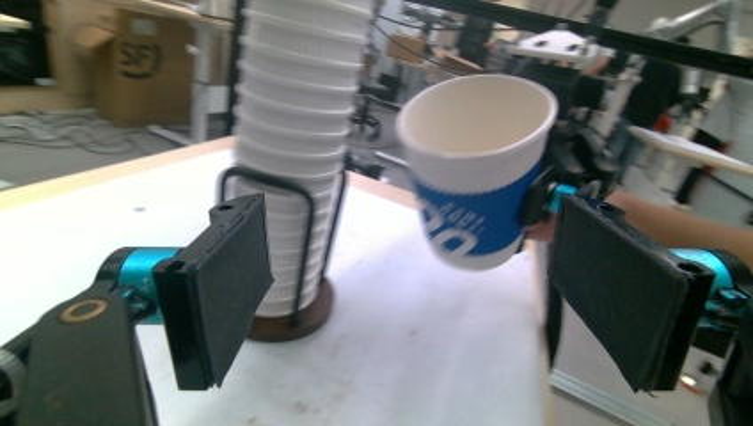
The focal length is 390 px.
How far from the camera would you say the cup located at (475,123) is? Approximately 216 mm
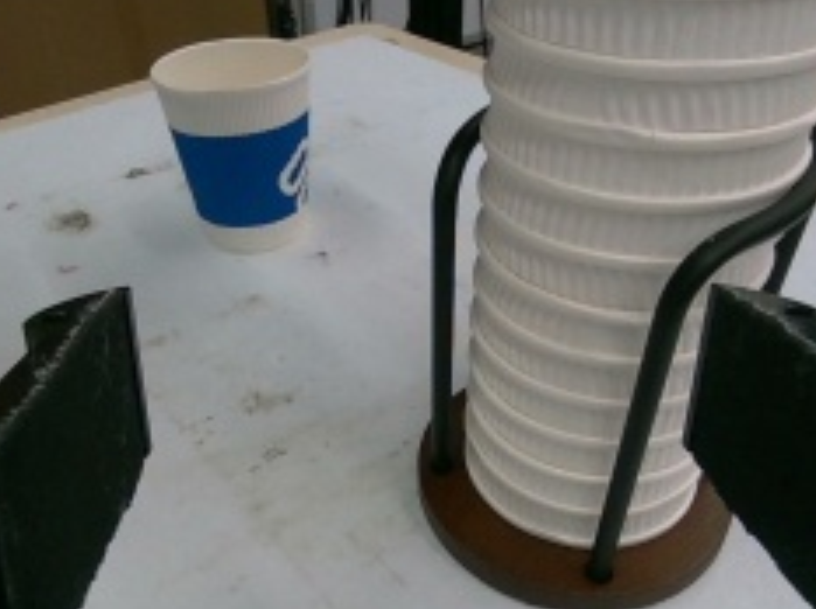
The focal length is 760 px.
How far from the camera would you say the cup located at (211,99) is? Approximately 346 mm
